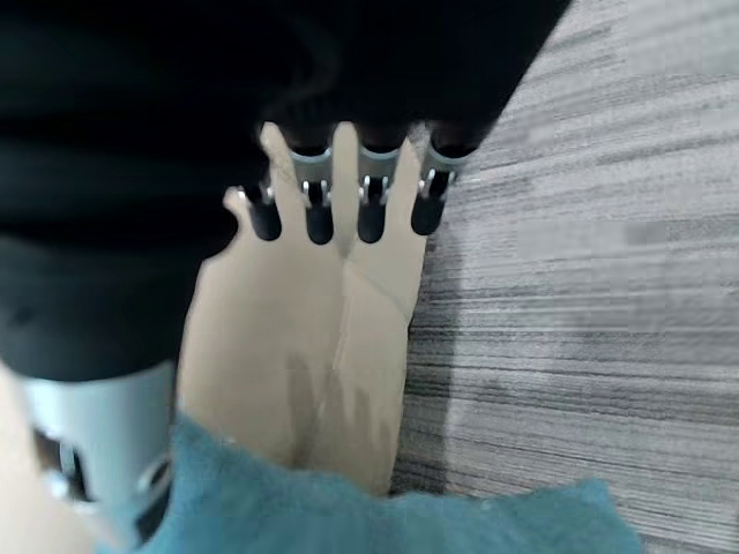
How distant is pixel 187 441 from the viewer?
12.7cm

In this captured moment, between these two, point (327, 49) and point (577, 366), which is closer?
point (327, 49)

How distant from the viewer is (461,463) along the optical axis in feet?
1.93

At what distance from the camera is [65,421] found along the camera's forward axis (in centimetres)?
6.9

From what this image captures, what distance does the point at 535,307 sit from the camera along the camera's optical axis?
24.12 inches

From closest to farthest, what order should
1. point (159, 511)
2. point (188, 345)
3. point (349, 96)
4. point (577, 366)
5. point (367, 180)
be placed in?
point (349, 96)
point (159, 511)
point (367, 180)
point (188, 345)
point (577, 366)

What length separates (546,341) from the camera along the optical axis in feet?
1.93

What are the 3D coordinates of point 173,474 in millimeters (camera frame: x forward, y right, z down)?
(91, -44, 45)

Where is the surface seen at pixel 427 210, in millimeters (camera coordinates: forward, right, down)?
(147, 31, -34)

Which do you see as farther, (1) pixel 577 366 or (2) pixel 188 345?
(1) pixel 577 366

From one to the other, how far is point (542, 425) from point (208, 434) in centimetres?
55.7

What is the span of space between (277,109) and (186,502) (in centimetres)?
11.6

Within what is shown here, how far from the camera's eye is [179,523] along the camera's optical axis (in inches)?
4.30

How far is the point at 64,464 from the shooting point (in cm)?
7.4

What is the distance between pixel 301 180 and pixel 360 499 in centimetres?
11.9

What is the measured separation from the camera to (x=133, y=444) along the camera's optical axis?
0.08m

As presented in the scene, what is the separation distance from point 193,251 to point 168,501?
0.07 meters

